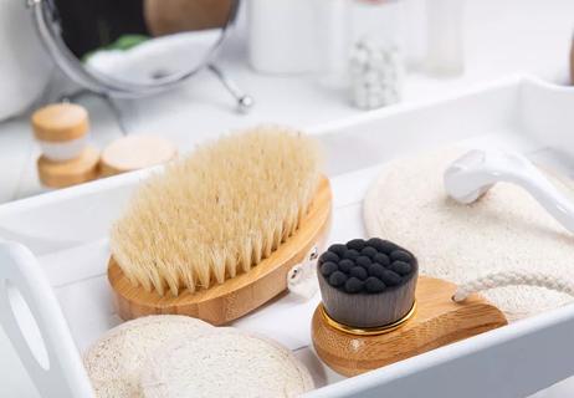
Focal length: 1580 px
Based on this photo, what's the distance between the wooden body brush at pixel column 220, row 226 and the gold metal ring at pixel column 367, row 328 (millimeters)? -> 93
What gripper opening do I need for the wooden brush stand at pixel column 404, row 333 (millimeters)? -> 37
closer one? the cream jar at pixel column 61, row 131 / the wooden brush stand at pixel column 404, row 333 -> wooden brush stand
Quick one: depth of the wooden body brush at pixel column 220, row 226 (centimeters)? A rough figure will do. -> 78
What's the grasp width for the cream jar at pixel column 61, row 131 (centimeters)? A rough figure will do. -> 3
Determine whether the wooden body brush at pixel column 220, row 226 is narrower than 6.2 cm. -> no
